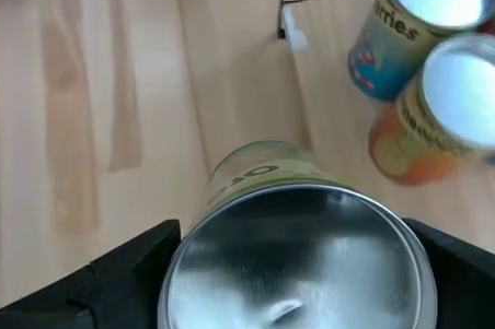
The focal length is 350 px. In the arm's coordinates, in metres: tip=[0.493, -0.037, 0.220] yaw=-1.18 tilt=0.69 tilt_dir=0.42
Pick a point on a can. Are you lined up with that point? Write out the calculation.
Can: at (294, 284)
Going straight down, the gripper lands at: (302, 240)
Gap right in the image ≈ -0.002 m
Gap up in the image ≈ -0.013 m
Image right, in the arm's axes = (cos(yaw), sin(yaw)) = (cos(-1.18), sin(-1.18)) = (0.381, -0.925)
Image up, in the arm's axes = (-sin(yaw), cos(yaw)) = (0.925, 0.381)
Move = gap right × image right + gap up × image up = -0.002 × (0.381, -0.925) + (-0.013) × (0.925, 0.381) = (-0.013, -0.003) m
Goal = tip + move = (0.493, -0.037) + (-0.013, -0.003) = (0.480, -0.040) m
Distance to move = √((-0.013)² + (-0.003)²) = 0.013 m
Lined up (within 0.02 m)? 0.013 < 0.02, so yes
